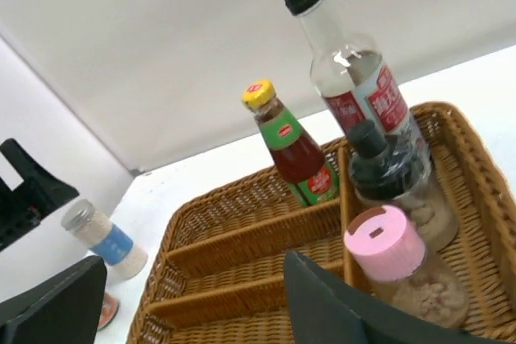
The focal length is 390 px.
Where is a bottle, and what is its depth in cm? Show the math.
Location: (310, 177)
Opposite edges: (250, 86), (325, 199)
Size in pixels = sqrt((325 - 250)**2 + (199 - 86)**2) = 136 px
True size ~ 14.6 cm
Depth = focal length * true size / size in pixels = 390 * 14.6 / 136 = 41.9 cm
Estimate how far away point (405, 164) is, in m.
0.31
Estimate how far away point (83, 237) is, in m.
0.63
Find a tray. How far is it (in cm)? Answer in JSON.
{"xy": [210, 342], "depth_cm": 45.7}
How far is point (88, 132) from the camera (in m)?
1.00
